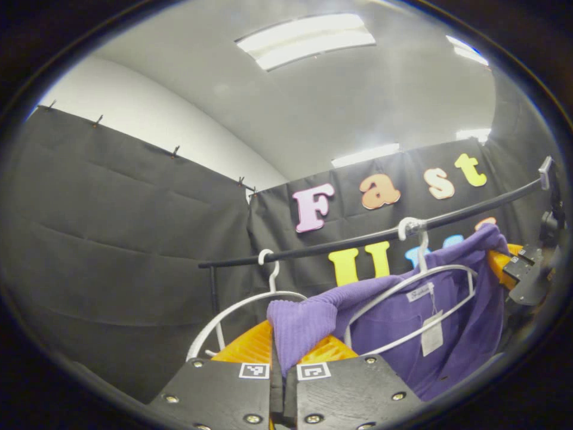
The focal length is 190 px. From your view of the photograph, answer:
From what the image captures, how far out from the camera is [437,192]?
0.85m

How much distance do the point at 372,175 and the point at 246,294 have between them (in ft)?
3.62

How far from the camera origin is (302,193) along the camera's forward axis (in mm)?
1264

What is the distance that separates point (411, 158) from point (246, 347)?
133.7 centimetres

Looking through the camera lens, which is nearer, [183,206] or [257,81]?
[183,206]

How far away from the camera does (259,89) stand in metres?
1.64

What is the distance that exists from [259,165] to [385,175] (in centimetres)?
174.6

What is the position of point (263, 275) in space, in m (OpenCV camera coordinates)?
(-0.130, 0.397, 1.045)

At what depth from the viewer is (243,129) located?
2.18 meters

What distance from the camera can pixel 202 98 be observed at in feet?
5.34

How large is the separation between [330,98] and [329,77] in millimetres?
331

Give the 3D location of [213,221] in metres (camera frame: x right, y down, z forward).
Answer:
(-0.451, 0.044, 1.130)

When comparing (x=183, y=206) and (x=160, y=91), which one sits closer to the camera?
(x=183, y=206)

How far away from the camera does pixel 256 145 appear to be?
2.48 metres

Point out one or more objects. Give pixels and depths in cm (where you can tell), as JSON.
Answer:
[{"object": "purple sweater", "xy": [410, 322]}, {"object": "black rail", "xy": [363, 239], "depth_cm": 27.7}, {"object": "paper tag", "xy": [432, 336]}, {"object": "empty white hanger", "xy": [245, 300]}, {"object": "black cloth wall", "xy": [106, 238]}]

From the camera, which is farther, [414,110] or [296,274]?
[414,110]

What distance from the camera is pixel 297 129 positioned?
7.498 ft

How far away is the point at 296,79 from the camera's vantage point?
1.54 meters
